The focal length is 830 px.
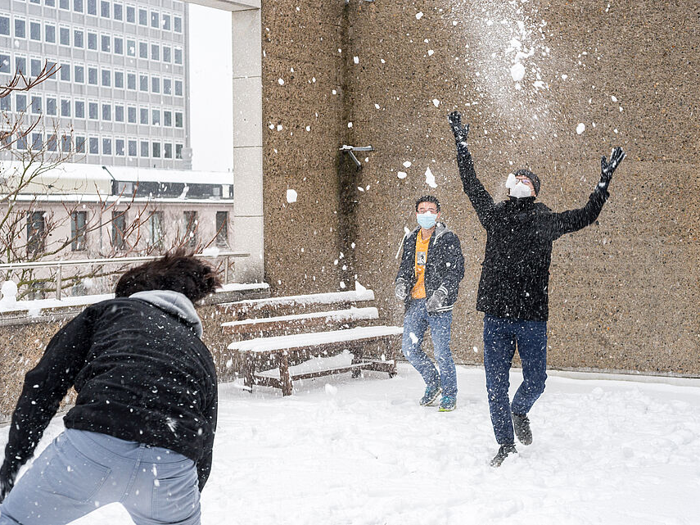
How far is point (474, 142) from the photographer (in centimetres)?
933

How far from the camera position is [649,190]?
8.45 meters

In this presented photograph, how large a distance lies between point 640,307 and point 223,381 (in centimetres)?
437

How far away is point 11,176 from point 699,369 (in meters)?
8.39

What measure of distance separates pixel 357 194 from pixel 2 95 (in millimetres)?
5155

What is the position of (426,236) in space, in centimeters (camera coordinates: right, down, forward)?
(67, -23, 734)

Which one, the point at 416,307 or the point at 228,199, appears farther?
the point at 228,199

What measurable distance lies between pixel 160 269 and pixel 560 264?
263 inches

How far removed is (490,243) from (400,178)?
434 cm

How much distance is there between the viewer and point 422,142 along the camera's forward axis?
9.63 meters

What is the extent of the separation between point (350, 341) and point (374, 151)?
2606 mm

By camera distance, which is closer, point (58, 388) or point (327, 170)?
point (58, 388)

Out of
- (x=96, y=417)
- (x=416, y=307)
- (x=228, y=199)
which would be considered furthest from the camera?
(x=228, y=199)

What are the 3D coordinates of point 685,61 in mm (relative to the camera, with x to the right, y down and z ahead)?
(3331, -1990, 8233)

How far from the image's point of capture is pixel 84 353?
264 centimetres

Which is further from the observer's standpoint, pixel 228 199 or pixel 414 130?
pixel 228 199

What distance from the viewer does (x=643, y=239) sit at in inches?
334

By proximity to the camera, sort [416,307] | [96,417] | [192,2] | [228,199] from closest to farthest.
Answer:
[96,417], [416,307], [192,2], [228,199]

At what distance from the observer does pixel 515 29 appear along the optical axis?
9073 millimetres

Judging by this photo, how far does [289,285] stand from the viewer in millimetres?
9435

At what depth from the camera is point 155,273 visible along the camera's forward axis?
283cm

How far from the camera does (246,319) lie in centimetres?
863

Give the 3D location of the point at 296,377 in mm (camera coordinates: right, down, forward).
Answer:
(-520, 1128, 8137)
